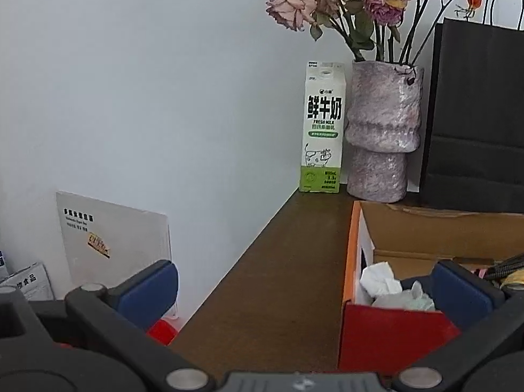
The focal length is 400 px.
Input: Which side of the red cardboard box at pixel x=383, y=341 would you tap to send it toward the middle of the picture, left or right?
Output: Right
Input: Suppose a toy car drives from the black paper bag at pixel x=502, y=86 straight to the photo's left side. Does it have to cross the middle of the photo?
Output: Yes
